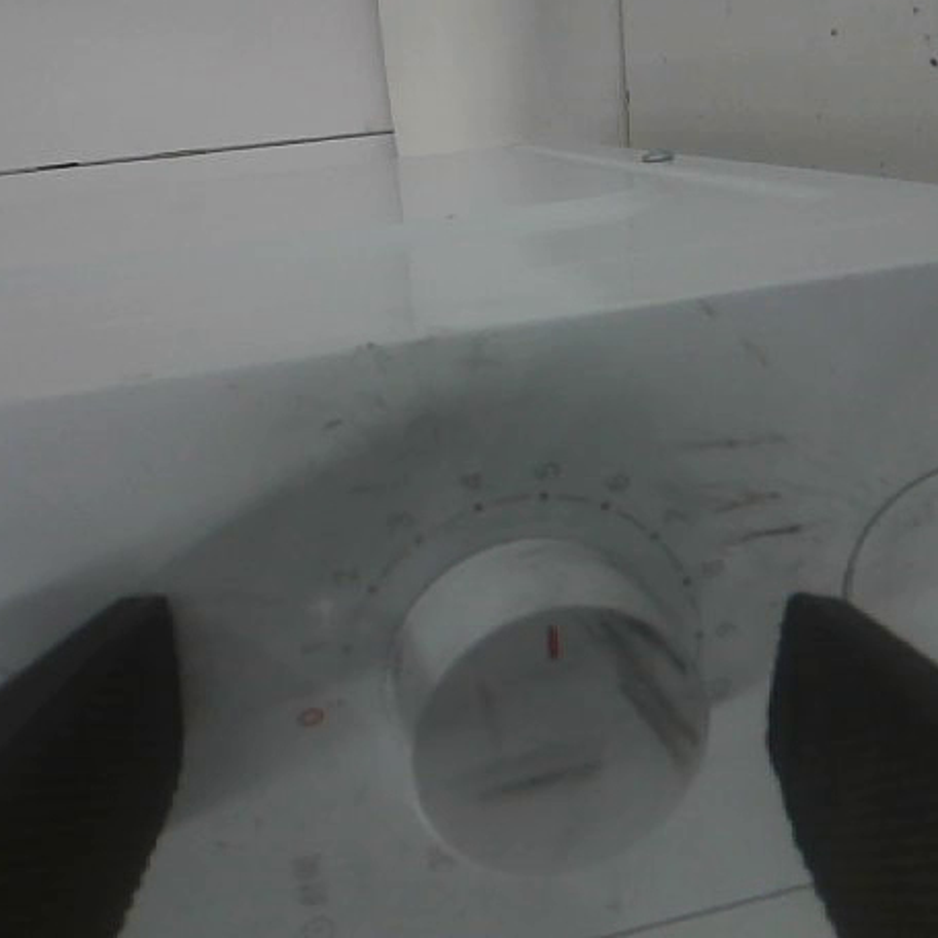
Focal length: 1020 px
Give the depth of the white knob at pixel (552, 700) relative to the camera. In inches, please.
4.7 inches

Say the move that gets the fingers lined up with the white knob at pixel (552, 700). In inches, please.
0.4 inches right, 0.1 inches down

